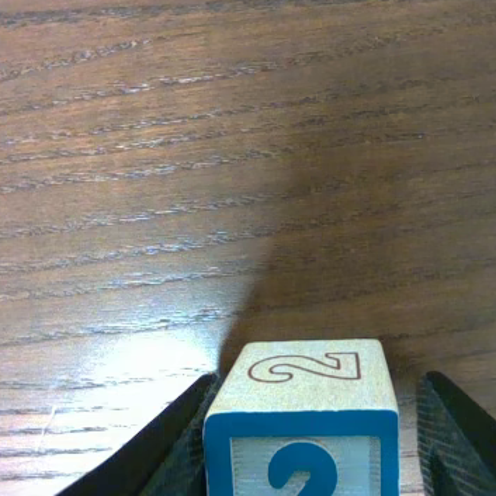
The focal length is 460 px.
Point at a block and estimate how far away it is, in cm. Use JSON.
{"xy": [301, 425], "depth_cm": 6.6}
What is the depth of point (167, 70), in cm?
9.1
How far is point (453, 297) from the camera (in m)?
0.095
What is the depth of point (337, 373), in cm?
7.8
